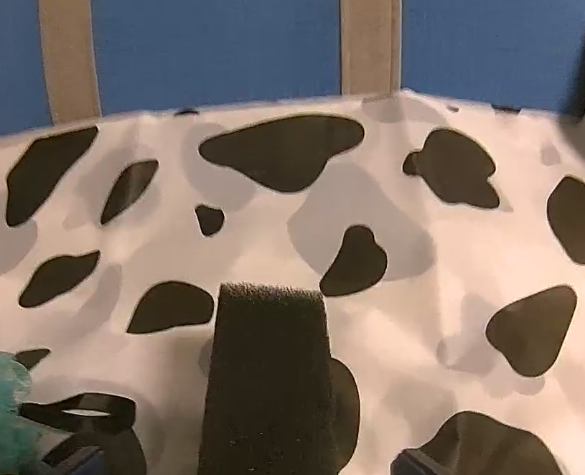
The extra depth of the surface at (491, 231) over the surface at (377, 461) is 7.9 cm.
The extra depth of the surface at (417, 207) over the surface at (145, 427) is 7.1 cm.
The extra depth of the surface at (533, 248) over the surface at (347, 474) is 7.9 cm.
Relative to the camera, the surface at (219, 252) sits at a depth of 30.6 cm.
